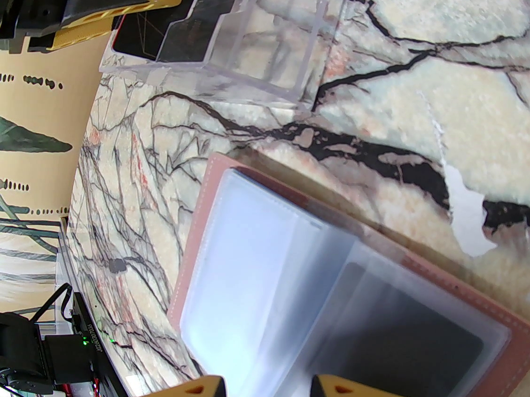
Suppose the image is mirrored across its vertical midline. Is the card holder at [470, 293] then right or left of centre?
left
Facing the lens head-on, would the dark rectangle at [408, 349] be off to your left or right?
left
